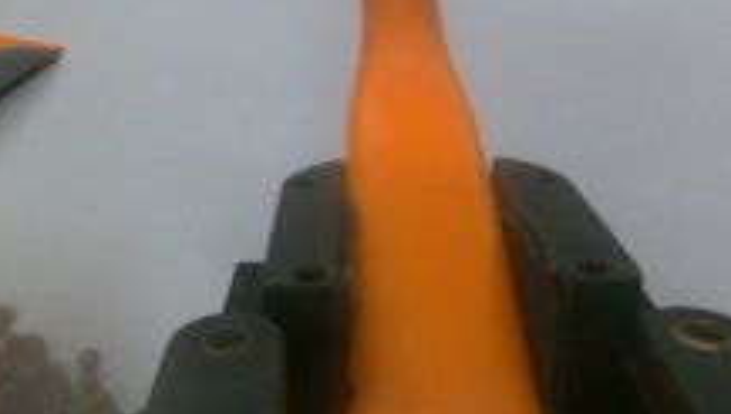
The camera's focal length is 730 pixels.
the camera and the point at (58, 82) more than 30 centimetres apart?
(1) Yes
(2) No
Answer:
2
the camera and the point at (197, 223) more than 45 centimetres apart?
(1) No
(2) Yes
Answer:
1
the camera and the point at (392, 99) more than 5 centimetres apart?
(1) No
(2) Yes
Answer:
2
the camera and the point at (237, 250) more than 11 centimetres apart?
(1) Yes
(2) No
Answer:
1
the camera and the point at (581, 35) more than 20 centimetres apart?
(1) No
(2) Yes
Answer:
2
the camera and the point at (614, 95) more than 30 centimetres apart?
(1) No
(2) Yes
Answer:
1
